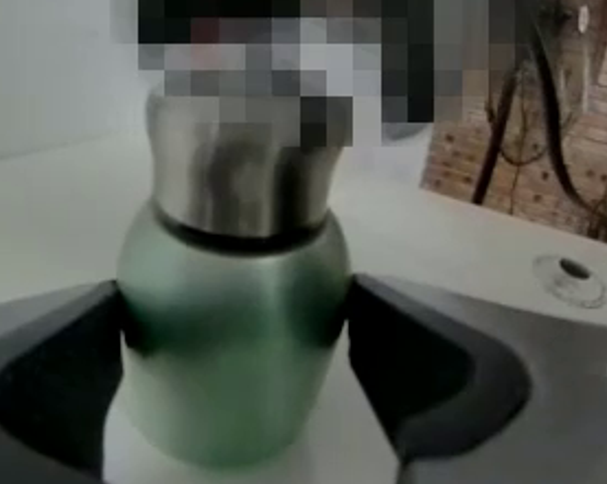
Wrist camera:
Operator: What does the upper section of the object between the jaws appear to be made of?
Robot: Brushed metal, possibly stainless steel
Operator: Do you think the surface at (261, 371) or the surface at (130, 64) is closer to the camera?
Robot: the surface at (261, 371)
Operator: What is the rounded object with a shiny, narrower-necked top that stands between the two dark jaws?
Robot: It appears to be an insulated bottle or flask.
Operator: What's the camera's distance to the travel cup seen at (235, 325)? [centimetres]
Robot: about 9.2 cm
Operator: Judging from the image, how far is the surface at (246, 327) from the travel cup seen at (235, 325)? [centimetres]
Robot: about 0.3 cm
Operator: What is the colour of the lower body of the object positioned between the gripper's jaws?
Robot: Green
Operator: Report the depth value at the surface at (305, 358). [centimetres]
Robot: about 11.3 cm
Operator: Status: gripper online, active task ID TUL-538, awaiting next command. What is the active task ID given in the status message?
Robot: The active task ID is TUL-538.
